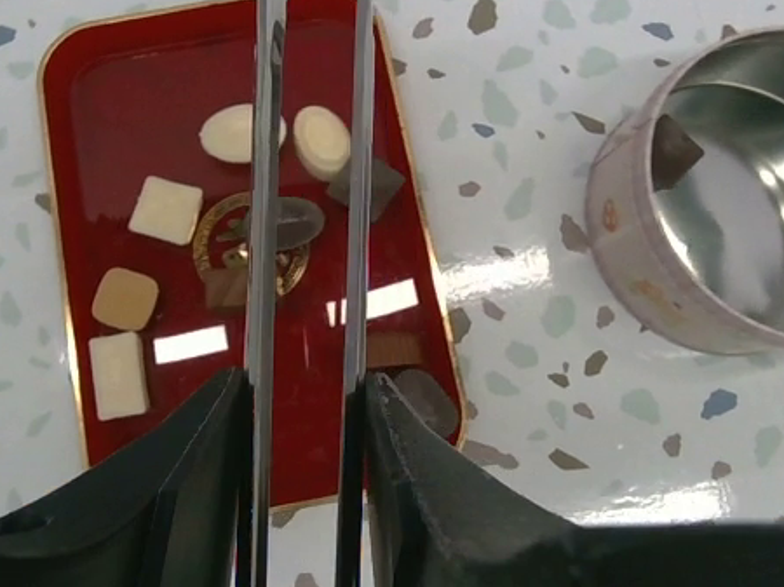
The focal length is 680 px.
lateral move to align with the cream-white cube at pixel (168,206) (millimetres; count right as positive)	-70
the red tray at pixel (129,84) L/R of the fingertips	left
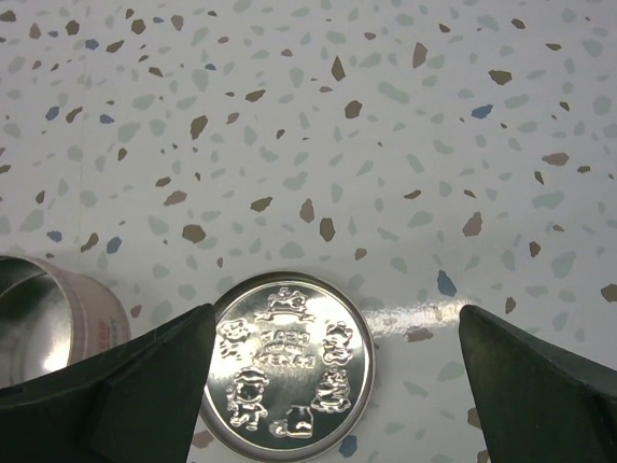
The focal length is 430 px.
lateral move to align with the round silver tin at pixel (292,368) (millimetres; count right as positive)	-34
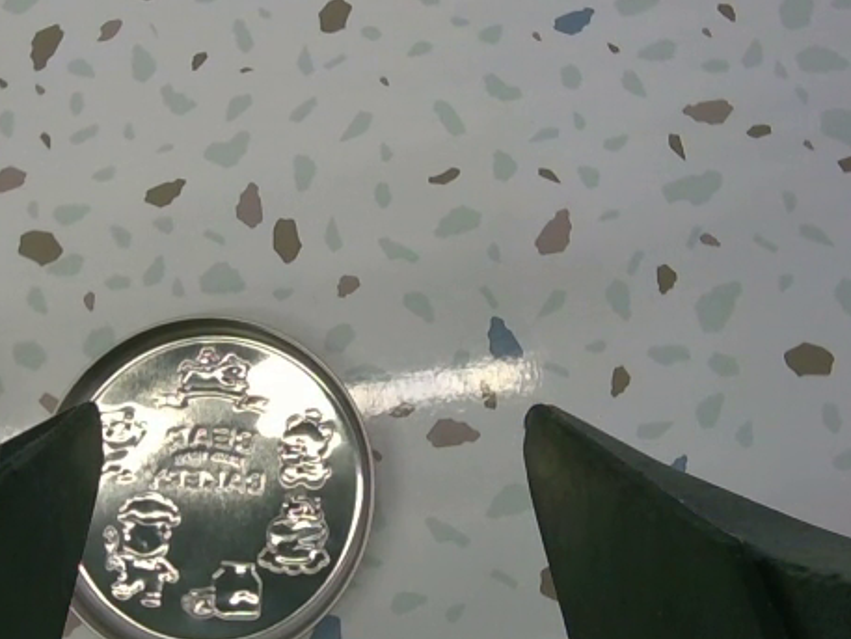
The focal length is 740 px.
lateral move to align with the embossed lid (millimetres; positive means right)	-33
